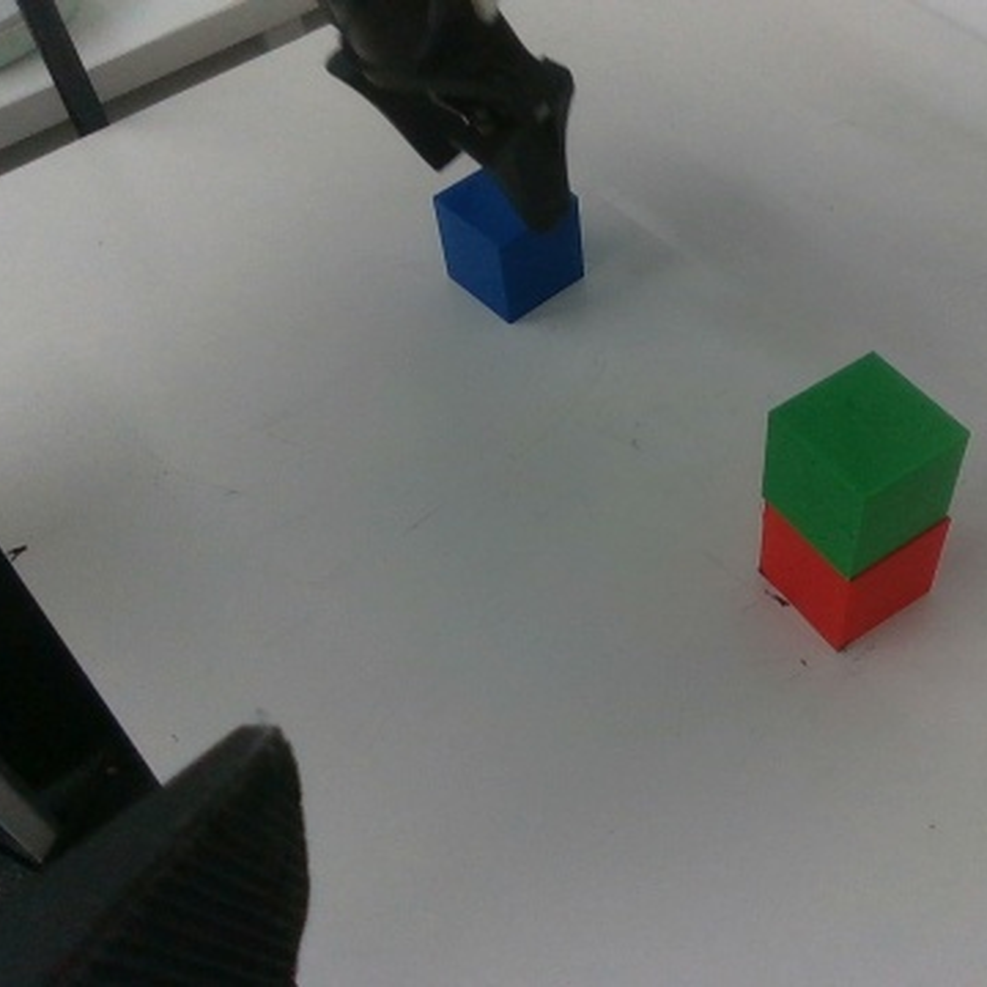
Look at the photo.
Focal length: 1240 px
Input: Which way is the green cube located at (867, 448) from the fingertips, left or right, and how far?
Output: right 7.8 cm
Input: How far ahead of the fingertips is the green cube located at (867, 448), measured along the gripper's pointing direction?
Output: 30.2 cm
